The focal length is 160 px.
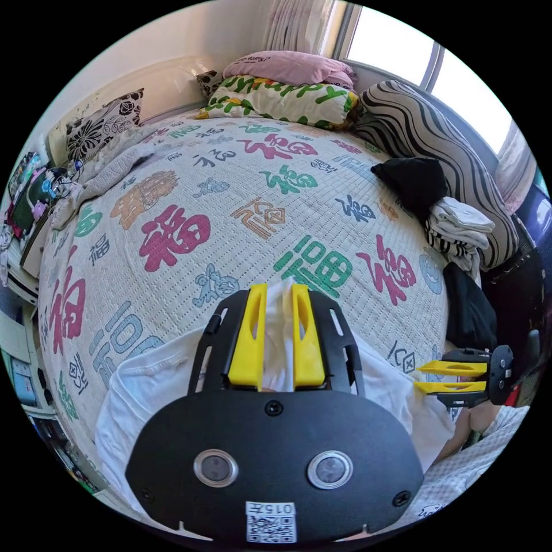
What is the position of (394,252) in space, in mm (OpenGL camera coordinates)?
(214, 53, -248)

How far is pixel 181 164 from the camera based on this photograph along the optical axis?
31.2cm

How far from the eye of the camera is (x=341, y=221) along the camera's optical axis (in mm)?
258

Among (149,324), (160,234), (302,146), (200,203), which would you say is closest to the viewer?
(149,324)

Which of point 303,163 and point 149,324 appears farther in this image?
point 303,163

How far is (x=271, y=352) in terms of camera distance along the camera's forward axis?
168 mm

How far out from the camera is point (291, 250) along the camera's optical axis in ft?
0.733

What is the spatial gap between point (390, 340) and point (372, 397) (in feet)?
0.269

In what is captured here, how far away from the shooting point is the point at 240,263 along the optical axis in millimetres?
208

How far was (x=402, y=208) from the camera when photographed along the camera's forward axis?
322 mm

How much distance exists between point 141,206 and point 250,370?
0.382 m

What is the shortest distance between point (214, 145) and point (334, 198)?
401mm

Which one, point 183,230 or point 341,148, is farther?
point 341,148

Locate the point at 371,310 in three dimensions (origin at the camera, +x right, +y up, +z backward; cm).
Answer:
(13.0, -4.2, -20.0)

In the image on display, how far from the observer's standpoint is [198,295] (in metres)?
0.185

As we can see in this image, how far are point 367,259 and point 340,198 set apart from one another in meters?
0.143

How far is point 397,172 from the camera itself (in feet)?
0.927

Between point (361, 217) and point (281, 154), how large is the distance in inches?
10.48

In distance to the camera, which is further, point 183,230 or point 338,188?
point 338,188

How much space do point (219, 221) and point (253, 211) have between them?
0.186 ft

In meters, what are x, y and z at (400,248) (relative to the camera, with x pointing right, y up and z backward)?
(0.239, 0.064, -0.256)

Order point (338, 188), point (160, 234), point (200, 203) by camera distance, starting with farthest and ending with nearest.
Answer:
point (338, 188)
point (200, 203)
point (160, 234)

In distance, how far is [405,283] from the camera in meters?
0.225
